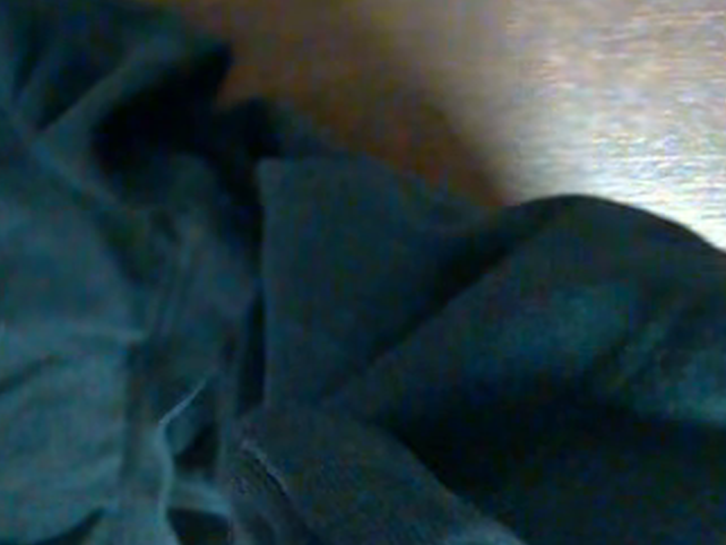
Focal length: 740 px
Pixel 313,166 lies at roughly 0.182m from the camera.
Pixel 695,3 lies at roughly 0.193m from the camera.
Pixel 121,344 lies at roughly 0.200m from the camera.
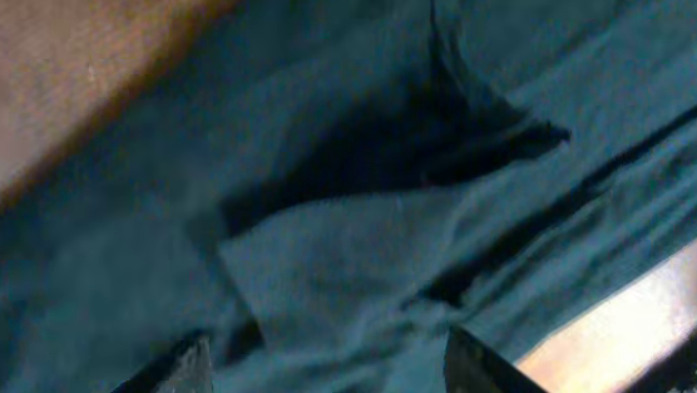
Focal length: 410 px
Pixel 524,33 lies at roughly 0.142m from the camera.
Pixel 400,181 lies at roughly 0.145m from the camera.
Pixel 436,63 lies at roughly 0.133m from the camera.
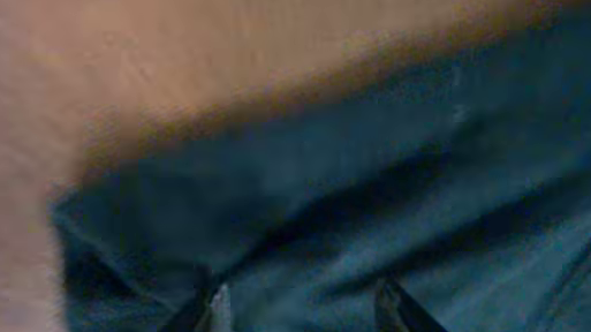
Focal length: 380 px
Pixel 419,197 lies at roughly 0.119m from the camera.
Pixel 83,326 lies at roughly 0.114m from the camera.
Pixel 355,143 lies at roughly 0.118m from the camera.
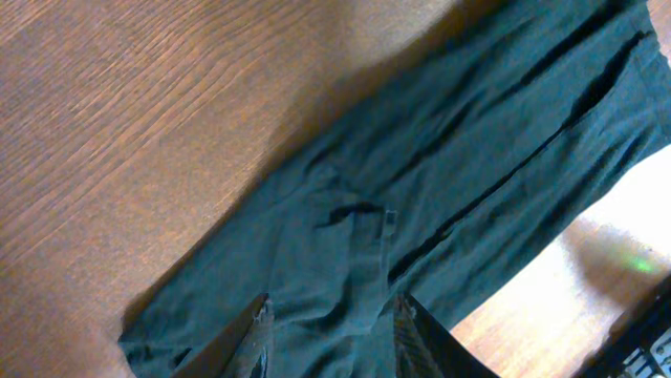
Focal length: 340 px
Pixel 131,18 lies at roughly 0.230m from the camera.
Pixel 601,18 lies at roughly 0.313m from the camera.
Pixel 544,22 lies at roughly 0.301m from the camera.
